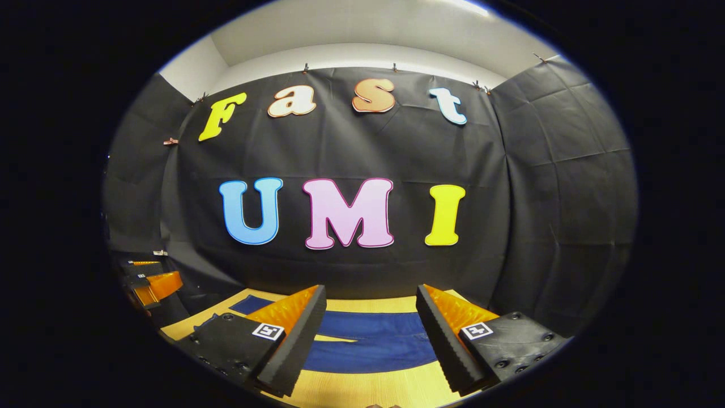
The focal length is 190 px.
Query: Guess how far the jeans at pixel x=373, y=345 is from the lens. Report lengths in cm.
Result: about 37.1 centimetres
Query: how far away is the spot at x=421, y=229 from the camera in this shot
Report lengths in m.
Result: about 0.650 metres
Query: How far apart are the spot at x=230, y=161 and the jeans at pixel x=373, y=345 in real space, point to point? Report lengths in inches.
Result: about 35.4 inches
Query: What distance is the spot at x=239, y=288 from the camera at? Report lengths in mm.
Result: about 672 millimetres
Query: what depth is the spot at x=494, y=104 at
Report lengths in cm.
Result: about 56.2 centimetres
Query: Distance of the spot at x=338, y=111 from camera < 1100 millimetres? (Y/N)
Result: Y
